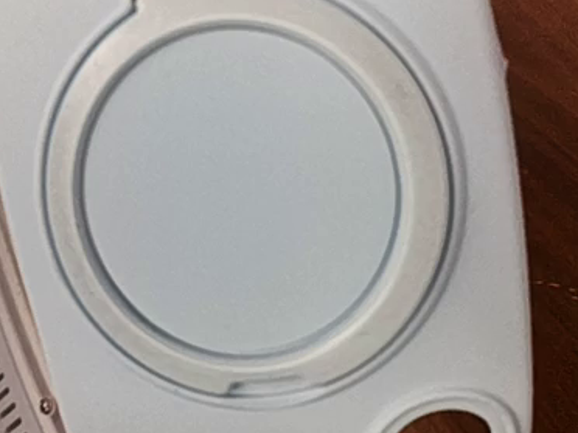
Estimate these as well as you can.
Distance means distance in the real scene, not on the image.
Input: Between the spot at column 305, row 61 and the spot at column 151, row 3, what's the distance? Use a full sentence.
Output: Measured point to point, the spot at column 305, row 61 and the spot at column 151, row 3 are 0.8 in apart.
Input: Need depth of the spot at column 151, row 3 from the camera. Use a full sentence.
Output: The distance from the camera to the spot at column 151, row 3 comes out to 2.5 in.
Input: What distance separates the spot at column 305, row 61 from the camera? Use a full sentence.
Output: In this image, the depth of the spot at column 305, row 61 is roughly 2.5 in.
Input: Estimate how far from the lens the spot at column 8, row 61 is. Use a full sentence.
Output: The z-distance from the camera to the spot at column 8, row 61 is 2.6 in.
Input: From this vantage point, how far off is the spot at column 311, row 309? Use a full sentence.
Output: The camera sees the spot at column 311, row 309 at a depth of 2.7 in.
Input: Could you work out the distance between the spot at column 412, row 160 and the spot at column 311, row 309? Use a full sentence.
Output: The 3D distance between the spot at column 412, row 160 and the spot at column 311, row 309 comes to 0.9 in.
